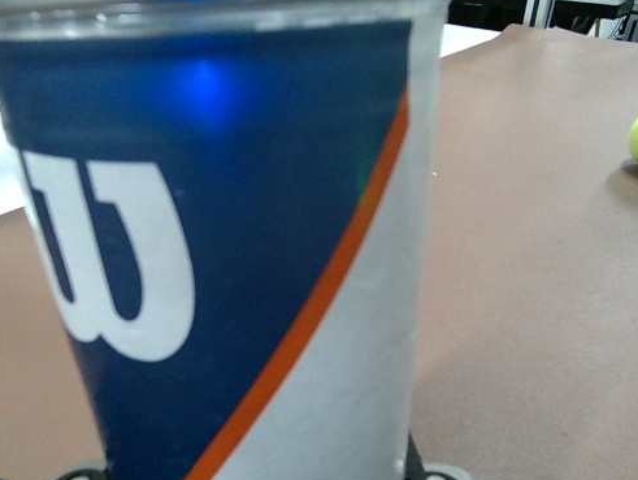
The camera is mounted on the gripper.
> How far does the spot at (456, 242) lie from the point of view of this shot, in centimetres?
39.5 centimetres
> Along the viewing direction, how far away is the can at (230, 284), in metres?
0.066 metres
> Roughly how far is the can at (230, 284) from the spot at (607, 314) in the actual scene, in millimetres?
326 millimetres
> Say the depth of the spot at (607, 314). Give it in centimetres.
32.3 centimetres
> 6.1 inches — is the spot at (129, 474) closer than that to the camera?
yep
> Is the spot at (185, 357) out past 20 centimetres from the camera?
nope
